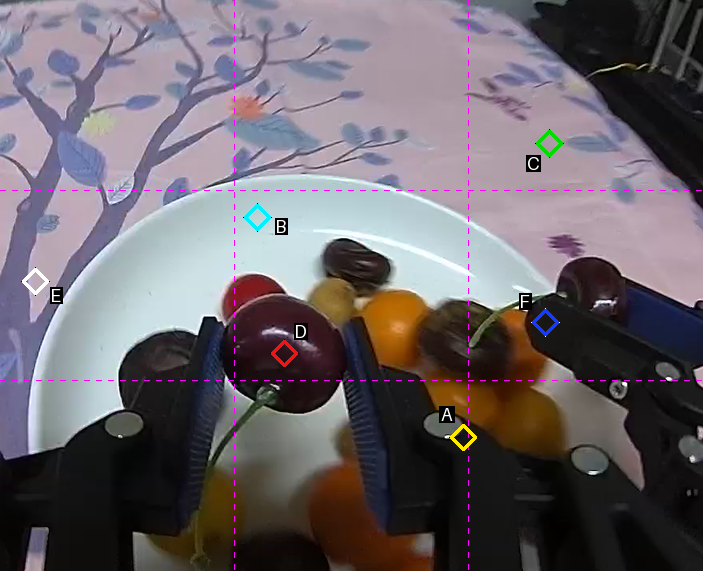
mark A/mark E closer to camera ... mark A
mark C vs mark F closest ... mark F
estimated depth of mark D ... 10.7 cm
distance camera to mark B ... 25.1 cm
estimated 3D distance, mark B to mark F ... 16.2 cm
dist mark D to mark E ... 17.9 cm
